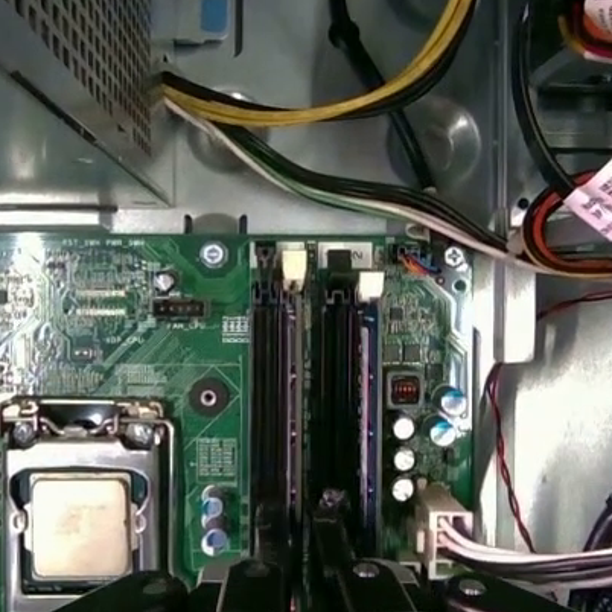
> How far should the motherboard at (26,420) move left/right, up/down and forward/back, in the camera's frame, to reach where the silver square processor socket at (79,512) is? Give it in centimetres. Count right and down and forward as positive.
(2, 3, 0)
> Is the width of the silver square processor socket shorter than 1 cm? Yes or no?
No
